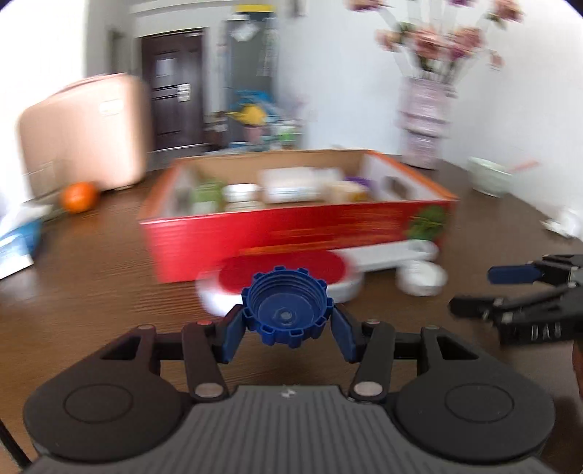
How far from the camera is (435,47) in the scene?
1.180 feet

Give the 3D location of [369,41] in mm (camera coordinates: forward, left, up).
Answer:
(1015, -390, 989)

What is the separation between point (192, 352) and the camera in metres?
0.078

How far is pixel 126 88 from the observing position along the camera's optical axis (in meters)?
0.374

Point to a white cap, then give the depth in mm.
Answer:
(421,279), 231 mm

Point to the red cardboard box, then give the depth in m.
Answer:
(292, 233), 0.241 m

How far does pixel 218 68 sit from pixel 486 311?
480.1 cm

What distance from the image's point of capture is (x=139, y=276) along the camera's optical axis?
0.253 metres

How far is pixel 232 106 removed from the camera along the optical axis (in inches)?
104.13

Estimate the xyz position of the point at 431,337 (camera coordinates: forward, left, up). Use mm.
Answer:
(85, -51, -33)

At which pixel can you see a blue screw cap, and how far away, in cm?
(286, 306), 15.3 cm

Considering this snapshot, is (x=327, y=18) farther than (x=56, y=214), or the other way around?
(x=327, y=18)

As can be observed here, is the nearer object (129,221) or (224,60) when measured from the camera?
(129,221)

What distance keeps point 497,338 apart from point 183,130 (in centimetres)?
485.4

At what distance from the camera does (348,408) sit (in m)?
0.052

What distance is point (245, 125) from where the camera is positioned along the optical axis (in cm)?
266.1

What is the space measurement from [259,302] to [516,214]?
1.865ft

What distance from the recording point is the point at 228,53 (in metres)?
2.347

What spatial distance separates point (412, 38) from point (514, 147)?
16.05 inches

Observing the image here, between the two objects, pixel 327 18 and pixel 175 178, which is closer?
pixel 175 178
